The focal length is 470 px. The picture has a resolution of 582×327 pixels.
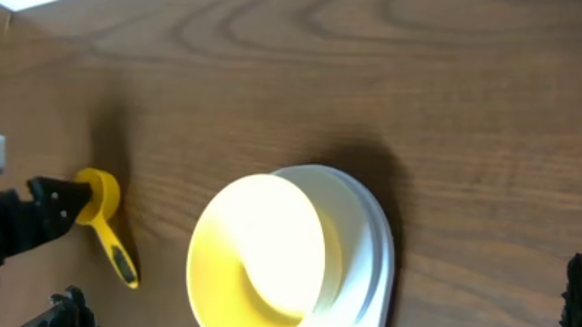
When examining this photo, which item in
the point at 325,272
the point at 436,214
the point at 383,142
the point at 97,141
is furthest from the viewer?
the point at 97,141

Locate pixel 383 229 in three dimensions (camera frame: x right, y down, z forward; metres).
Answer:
(0.067, 0.048, 0.338)

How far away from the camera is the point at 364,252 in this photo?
12.80 inches

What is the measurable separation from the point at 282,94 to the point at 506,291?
266 mm

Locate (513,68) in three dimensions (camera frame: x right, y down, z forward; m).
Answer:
(0.164, -0.070, 0.334)

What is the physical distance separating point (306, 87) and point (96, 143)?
1.079 ft

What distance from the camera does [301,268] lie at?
341 millimetres

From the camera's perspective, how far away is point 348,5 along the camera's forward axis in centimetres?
44.2

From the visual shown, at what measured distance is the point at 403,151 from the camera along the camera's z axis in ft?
1.21

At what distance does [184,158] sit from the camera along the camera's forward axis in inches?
20.39

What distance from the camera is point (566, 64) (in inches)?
12.35

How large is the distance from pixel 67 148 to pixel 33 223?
0.21 meters

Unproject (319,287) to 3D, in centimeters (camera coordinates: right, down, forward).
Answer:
(1.8, 7.5, 28.5)

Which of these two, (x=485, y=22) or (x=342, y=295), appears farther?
(x=485, y=22)

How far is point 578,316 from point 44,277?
64.9 cm

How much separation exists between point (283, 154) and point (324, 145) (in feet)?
0.14

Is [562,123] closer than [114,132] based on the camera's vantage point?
Yes

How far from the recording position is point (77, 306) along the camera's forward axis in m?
0.09

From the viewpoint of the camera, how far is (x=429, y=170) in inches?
13.86

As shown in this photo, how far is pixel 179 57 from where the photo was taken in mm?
575

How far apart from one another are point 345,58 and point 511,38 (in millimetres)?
144

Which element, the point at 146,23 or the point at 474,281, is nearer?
the point at 474,281

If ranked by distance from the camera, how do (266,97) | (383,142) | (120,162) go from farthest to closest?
(120,162) > (266,97) > (383,142)
